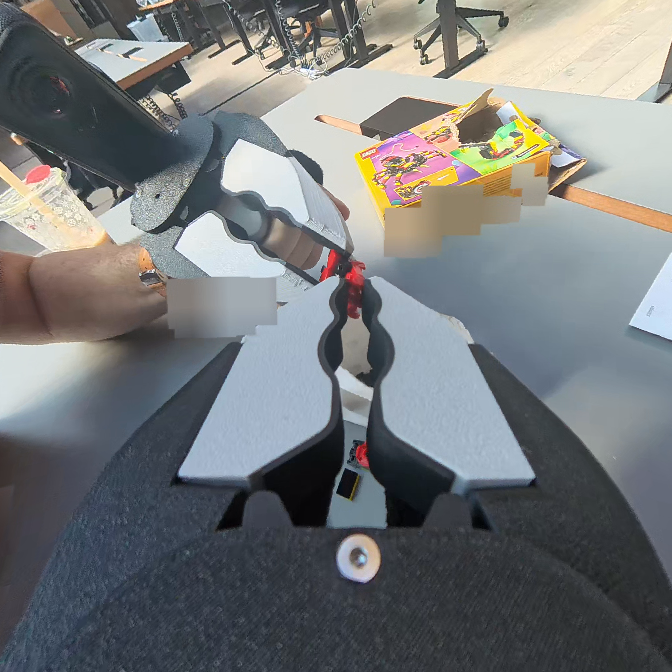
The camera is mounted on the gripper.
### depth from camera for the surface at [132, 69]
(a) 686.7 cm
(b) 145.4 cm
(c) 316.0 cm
(b) 145.4 cm

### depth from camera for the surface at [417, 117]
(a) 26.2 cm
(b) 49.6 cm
(b) 49.6 cm

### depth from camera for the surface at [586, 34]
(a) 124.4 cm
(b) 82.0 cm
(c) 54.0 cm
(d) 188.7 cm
(d) 188.7 cm

